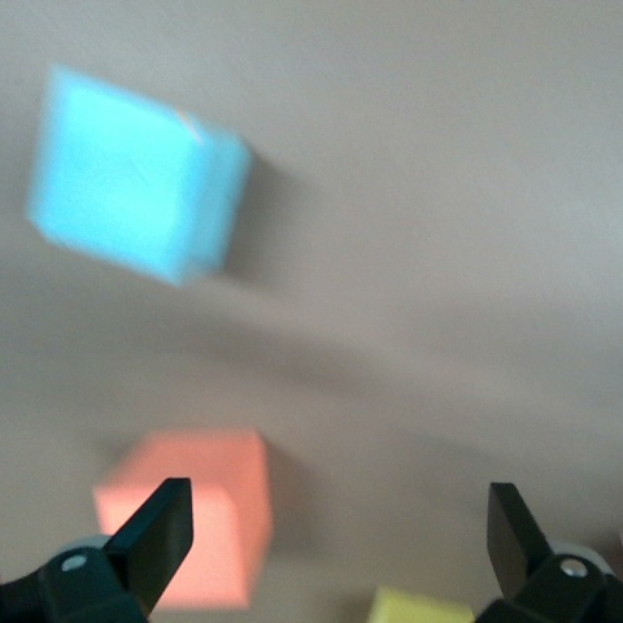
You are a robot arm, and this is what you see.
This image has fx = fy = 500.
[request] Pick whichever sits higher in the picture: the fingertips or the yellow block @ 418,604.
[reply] The fingertips.
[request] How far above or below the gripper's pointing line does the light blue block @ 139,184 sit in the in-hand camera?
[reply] 0.110 m up.
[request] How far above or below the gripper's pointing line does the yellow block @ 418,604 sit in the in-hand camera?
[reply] 0.128 m down.
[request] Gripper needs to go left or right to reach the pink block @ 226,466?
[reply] Left.
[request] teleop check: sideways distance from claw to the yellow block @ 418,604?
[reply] 0.038 m right.
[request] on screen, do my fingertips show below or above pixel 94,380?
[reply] Below.
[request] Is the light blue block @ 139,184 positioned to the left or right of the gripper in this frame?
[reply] Left.
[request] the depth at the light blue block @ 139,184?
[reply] 0.194 m.
